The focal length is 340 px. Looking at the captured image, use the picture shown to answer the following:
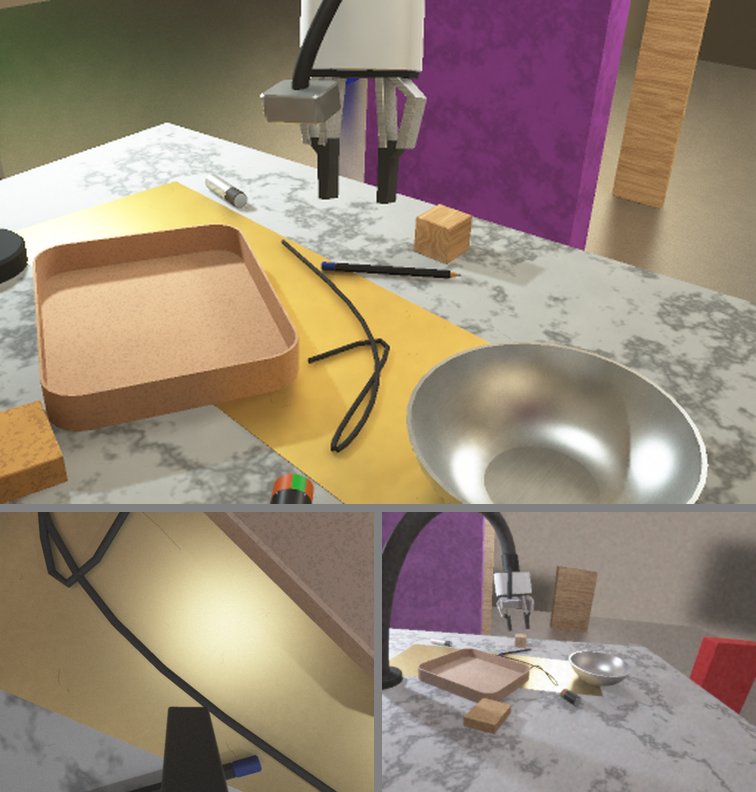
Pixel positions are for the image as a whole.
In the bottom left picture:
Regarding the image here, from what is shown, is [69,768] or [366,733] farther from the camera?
[69,768]

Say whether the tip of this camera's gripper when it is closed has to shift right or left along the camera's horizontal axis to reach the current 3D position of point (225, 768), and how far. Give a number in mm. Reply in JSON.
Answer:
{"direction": "right", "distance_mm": 46}

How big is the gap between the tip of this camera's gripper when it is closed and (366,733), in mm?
145

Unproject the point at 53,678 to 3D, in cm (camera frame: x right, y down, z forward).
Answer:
(-7.3, 1.4, 18.7)

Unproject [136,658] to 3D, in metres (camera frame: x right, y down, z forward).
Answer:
(-0.026, 0.004, 0.180)

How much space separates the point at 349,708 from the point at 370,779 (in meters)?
0.036

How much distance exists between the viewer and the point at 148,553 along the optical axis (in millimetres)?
177

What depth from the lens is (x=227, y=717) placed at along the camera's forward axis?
17.2cm

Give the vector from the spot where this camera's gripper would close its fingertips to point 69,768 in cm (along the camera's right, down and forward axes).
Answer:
(-3.7, 4.2, 10.9)

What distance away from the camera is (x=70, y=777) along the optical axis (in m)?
0.189

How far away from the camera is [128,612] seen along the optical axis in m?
0.180

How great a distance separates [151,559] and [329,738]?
12.6cm

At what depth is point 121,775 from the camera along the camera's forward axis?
0.608ft

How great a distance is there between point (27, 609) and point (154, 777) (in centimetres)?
11.3

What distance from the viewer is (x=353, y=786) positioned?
169 millimetres

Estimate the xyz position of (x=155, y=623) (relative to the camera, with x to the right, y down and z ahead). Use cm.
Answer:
(-1.6, -1.5, 17.8)

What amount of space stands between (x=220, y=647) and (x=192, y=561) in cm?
4.6

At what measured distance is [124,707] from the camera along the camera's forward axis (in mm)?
182

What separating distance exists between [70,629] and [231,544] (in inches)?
3.71

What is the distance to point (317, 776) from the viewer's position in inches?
6.73

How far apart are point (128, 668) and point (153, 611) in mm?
33

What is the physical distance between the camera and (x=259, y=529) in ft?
0.545

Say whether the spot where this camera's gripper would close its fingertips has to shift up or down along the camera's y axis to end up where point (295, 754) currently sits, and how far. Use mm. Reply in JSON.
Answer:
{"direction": "down", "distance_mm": 29}
